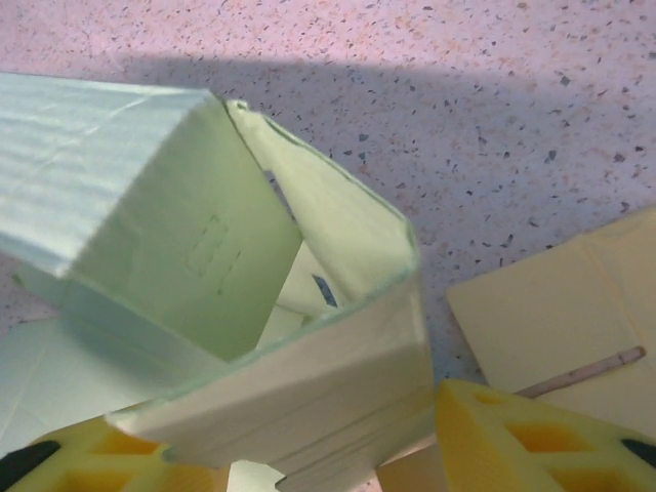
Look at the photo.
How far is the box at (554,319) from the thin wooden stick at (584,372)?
0.017 metres
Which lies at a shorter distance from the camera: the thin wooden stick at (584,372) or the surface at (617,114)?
the thin wooden stick at (584,372)
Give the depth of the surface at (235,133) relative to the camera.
0.080 metres
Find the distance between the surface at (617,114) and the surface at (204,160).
0.141 metres
